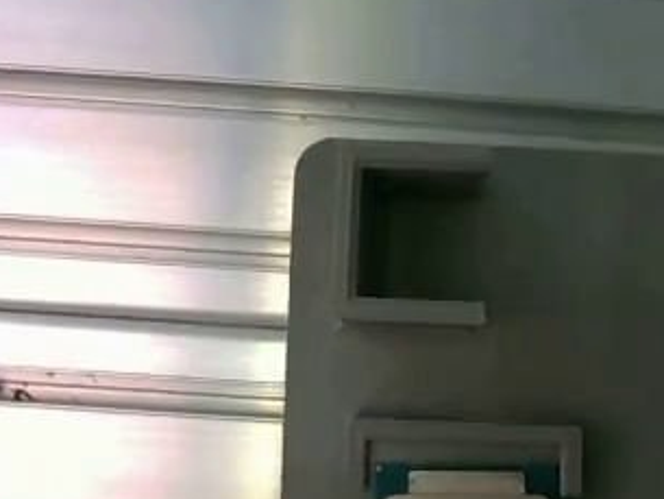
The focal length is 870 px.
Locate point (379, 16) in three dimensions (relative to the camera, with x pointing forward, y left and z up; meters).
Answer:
(0.236, -0.013, 0.062)

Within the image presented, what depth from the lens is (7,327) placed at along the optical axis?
23.8cm

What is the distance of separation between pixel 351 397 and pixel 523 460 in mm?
47

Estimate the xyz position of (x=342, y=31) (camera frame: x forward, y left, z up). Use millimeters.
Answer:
(236, -3, 57)

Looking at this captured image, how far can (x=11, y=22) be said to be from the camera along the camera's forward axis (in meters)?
0.244

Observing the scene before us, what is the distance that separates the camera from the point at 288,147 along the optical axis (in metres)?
0.234

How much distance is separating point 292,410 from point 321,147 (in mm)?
68

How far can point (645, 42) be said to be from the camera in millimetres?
229

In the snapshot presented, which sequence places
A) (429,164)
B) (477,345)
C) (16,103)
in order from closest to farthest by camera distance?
(429,164)
(477,345)
(16,103)

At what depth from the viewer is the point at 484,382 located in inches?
8.58

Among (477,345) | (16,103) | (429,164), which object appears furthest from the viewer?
(16,103)

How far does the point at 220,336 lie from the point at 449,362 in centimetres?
6.1

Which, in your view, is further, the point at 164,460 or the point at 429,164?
the point at 164,460

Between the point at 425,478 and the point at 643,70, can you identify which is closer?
the point at 425,478

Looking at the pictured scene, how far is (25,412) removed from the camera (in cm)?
23.5

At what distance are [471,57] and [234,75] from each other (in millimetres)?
63

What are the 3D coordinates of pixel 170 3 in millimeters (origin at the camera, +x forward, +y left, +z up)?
(241, 42, 65)

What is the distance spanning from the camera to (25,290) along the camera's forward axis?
0.782 ft

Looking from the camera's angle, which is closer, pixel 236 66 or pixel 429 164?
pixel 429 164

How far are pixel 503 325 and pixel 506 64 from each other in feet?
0.229

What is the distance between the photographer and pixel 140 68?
0.240 meters

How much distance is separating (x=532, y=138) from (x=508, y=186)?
18 millimetres

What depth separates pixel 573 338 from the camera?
21.7 cm
